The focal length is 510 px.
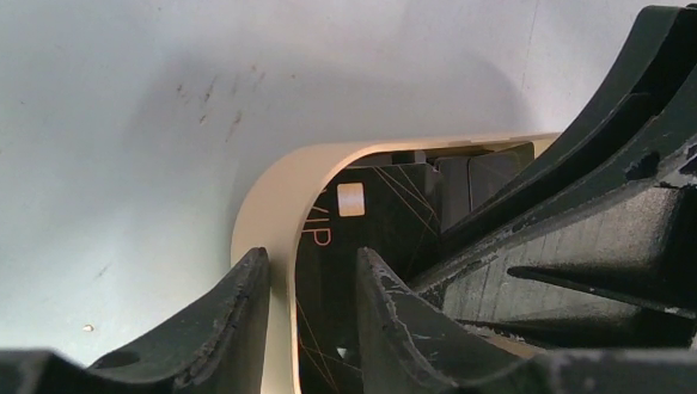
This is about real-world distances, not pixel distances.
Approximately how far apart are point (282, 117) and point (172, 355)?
12.7 cm

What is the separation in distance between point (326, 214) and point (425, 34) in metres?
0.108

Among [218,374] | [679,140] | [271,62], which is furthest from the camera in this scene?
[271,62]

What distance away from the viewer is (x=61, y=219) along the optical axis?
0.463 feet

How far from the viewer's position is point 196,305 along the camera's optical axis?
0.098m

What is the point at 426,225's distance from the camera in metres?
0.196

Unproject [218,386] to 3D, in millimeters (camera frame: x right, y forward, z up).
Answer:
(-18, 68, -26)

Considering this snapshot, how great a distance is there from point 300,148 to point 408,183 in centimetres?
4.1

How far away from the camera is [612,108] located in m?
0.160

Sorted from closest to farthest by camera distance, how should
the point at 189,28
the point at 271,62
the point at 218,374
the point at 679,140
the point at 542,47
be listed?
1. the point at 218,374
2. the point at 679,140
3. the point at 189,28
4. the point at 271,62
5. the point at 542,47

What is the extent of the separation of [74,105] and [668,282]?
0.588 ft

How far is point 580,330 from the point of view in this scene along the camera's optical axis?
16.5 cm

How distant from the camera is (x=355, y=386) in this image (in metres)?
0.183

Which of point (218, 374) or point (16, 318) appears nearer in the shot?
point (218, 374)

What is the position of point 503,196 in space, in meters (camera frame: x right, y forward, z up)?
(0.050, 0.171, 0.000)

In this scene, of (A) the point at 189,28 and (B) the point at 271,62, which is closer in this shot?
(A) the point at 189,28

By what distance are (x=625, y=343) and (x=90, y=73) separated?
182mm

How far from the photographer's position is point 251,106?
0.587 ft

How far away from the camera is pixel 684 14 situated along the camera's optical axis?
0.500ft

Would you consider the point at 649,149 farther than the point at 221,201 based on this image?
No

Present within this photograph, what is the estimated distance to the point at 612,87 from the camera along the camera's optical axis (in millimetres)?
166

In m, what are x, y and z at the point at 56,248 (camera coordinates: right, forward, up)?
(-0.083, 0.141, -0.015)

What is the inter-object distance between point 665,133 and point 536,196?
1.59 inches
